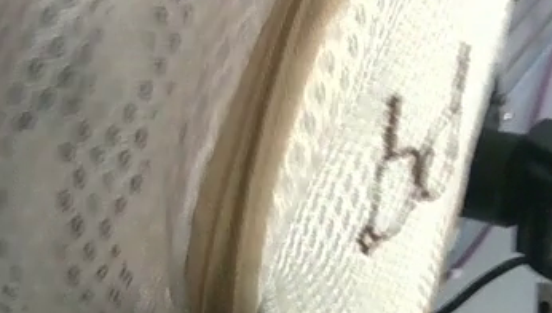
Which has more distance from the camera: point 450,0 or point 323,101?
(A) point 450,0
(B) point 323,101
A
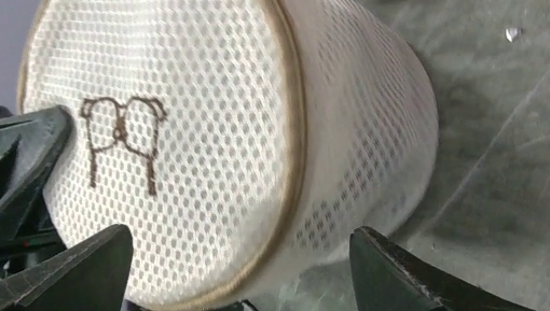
Which has more distance from the camera: point 247,300 or point 476,4?
(A) point 247,300
(B) point 476,4
A
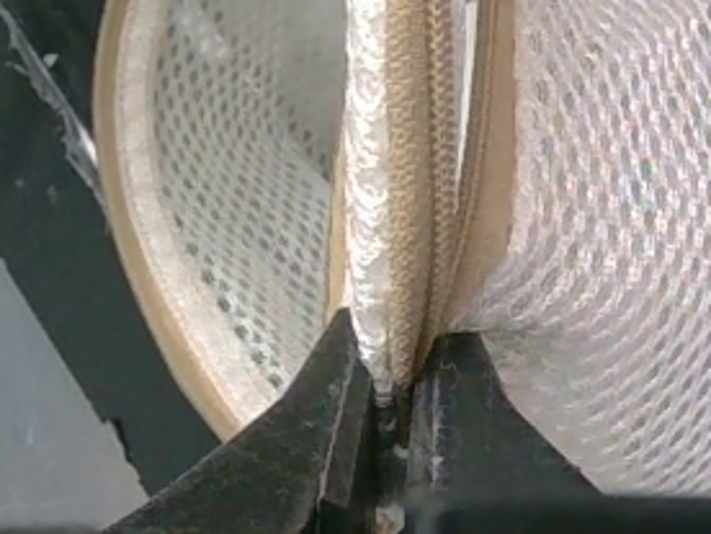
Which has more distance from the camera: point 94,414 or point 372,78?
(A) point 94,414
(B) point 372,78
A
